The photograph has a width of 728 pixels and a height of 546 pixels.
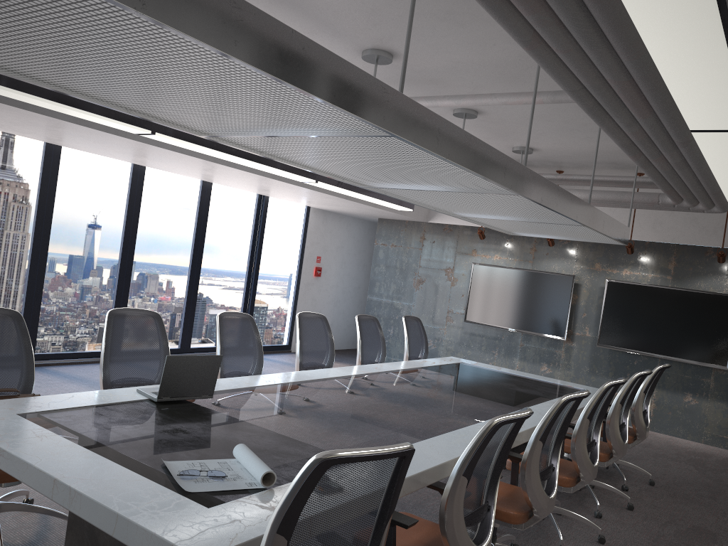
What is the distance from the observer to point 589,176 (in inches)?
310

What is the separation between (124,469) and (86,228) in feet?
19.3

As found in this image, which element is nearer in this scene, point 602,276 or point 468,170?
point 468,170

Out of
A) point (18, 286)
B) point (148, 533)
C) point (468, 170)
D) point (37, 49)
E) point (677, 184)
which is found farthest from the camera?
point (18, 286)

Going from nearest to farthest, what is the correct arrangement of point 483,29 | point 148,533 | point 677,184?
point 148,533
point 483,29
point 677,184

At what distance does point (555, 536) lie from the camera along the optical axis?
14.4 ft

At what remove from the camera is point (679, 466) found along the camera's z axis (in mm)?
6810

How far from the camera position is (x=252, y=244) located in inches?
394

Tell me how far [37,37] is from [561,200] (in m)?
3.81

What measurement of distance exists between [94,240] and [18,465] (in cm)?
579

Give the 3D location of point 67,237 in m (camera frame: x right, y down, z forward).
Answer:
(-3.53, -0.43, 7.50)

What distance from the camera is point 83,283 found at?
25.4 ft

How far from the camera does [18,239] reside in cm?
704

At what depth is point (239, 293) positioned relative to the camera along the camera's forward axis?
9927mm

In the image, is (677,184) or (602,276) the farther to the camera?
(602,276)

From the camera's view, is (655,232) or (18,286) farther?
(655,232)

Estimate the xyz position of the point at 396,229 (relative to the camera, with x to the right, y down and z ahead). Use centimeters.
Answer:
(56, -76, 1094)

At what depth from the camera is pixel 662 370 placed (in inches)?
235

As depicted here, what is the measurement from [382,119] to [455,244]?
7.64 meters

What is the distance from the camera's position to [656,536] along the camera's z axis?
4.65 metres

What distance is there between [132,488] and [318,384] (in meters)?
2.48

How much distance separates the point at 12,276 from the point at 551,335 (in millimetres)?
7039

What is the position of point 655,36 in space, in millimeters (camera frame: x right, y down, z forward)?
(837, -678, 1808)
